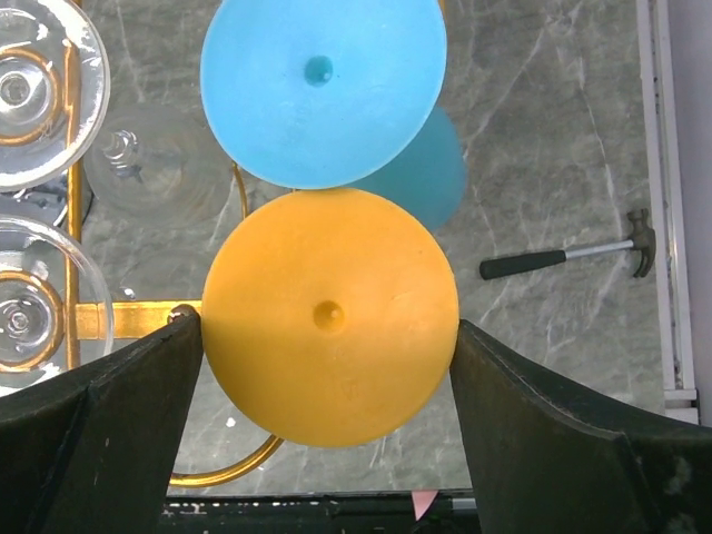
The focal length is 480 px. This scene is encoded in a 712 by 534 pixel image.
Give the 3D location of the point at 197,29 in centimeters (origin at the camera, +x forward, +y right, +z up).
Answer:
(49.6, -16.6, 24.9)

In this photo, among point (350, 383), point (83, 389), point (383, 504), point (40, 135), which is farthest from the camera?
point (383, 504)

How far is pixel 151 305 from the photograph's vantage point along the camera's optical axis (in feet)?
0.503

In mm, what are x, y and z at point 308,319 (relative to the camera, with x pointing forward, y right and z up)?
(137, -14, -15)

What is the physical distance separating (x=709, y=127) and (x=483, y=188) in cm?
22.5

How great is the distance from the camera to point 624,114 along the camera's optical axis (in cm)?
48.1

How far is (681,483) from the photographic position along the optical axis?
0.050 meters

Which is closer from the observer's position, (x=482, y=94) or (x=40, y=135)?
(x=40, y=135)

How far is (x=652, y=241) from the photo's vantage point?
1.533ft

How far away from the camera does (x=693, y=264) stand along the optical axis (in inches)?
19.91

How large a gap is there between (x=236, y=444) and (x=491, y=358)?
43.6 cm

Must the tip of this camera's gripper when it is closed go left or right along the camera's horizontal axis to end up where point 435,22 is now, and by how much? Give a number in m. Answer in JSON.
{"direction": "right", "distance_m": 0.033}

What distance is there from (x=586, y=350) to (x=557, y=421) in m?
0.451

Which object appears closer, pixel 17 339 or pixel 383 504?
pixel 17 339

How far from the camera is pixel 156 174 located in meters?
0.240

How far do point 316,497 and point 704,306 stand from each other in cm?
43.7

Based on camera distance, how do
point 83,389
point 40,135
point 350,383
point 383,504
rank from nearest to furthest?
point 83,389
point 350,383
point 40,135
point 383,504

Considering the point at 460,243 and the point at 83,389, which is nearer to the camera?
the point at 83,389

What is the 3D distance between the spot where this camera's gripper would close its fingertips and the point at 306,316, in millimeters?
13

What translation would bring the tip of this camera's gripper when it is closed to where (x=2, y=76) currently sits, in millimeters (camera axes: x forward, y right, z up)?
(7, -108, 82)

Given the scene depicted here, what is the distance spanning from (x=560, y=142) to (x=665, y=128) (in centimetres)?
10.7

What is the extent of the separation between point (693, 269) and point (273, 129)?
1.711ft

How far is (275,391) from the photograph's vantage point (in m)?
0.137

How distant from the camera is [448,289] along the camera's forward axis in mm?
136

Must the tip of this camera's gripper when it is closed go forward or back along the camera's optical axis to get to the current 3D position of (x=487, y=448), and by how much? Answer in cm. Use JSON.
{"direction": "back", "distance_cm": 4.2}

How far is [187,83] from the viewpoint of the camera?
1.622 ft

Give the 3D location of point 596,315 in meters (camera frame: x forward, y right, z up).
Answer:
(0.477, 0.235, -0.047)
